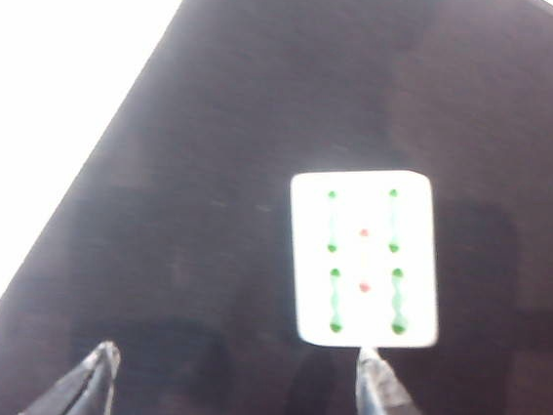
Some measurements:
**Question:** Approach-axis distance from fingertips to the lone tile, please. In centimetres, please. Format: JSON
**Answer:** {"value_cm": 2.9}

**Question:** Gripper pointing at the lone tile with under 2 cm of offset from its axis? Format: JSON
**Answer:** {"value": false}

